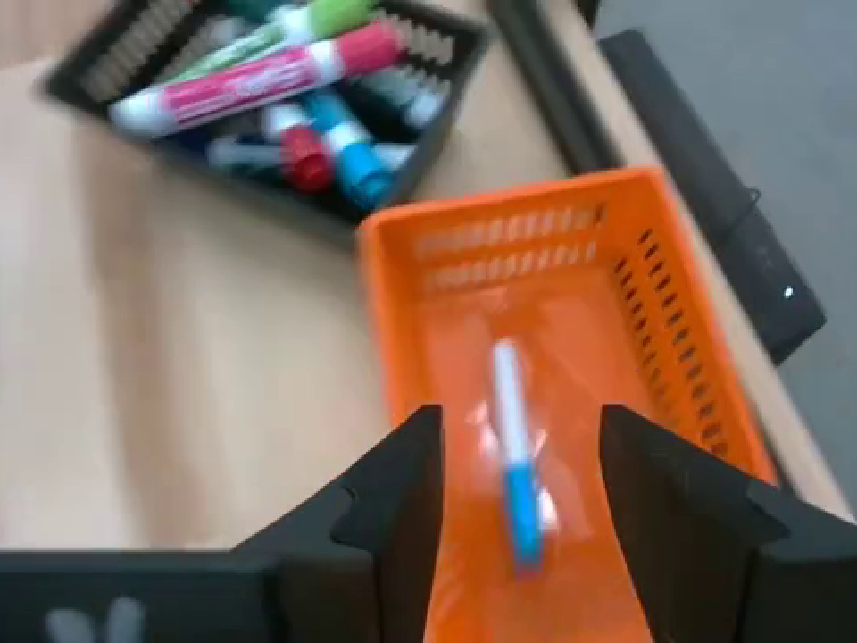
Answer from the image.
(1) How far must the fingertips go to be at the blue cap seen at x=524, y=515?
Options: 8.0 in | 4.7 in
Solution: 4.7 in
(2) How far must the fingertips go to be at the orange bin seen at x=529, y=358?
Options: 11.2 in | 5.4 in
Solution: 5.4 in
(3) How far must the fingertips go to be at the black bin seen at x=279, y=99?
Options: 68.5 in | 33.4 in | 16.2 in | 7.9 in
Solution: 7.9 in
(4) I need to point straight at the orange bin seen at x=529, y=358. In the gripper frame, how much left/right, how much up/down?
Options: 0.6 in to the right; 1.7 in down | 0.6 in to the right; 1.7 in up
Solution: 0.6 in to the right; 1.7 in down
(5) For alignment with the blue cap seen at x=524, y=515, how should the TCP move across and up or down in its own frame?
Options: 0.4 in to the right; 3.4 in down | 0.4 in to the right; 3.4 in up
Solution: 0.4 in to the right; 3.4 in down
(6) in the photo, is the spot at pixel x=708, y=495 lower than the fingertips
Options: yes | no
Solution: yes
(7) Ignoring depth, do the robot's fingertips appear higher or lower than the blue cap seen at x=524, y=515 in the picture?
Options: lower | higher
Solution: higher
